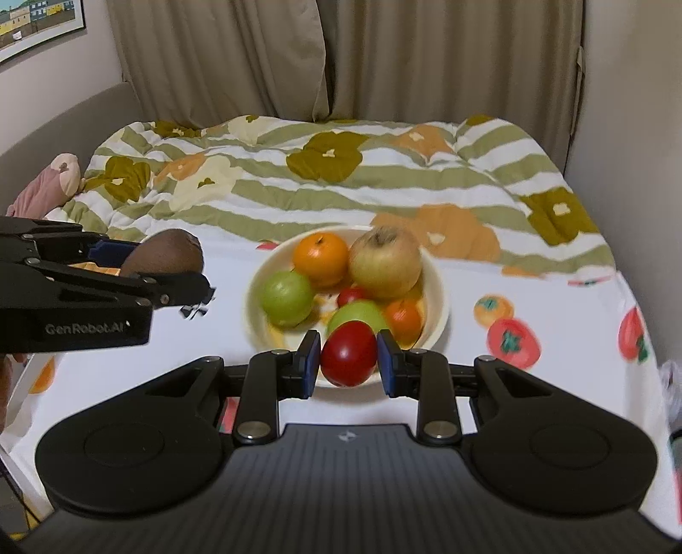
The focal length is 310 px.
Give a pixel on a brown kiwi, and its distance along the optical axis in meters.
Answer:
(165, 252), 0.161 meters

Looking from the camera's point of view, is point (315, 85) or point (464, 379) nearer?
point (464, 379)

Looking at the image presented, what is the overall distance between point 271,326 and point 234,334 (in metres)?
0.043

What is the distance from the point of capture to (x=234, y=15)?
96.8cm

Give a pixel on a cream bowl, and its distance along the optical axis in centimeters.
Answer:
[439, 298], 29.1 centimeters

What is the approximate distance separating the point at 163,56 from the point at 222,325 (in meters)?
1.539

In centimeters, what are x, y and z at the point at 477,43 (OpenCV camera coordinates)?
(50.4, -83.4, 92.4)

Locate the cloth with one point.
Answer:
(553, 298)

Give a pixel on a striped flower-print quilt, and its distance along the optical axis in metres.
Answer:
(341, 170), 0.871 metres

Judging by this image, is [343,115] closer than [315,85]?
No

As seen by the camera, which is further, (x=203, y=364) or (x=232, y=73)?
(x=232, y=73)

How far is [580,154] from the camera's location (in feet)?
3.136

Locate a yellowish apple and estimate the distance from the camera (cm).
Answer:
(386, 263), 28.3 cm

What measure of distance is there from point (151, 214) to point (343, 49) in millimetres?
898

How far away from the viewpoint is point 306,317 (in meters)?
0.294

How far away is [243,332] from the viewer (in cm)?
30.8

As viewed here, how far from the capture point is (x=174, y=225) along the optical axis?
0.806m

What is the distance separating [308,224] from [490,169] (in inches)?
23.43

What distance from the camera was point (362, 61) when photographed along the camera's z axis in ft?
3.552

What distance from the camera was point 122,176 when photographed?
944 millimetres

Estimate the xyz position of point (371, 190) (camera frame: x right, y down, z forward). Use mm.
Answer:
(68, -184, 802)

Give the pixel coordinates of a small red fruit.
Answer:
(351,295)

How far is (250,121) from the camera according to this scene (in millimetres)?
1208
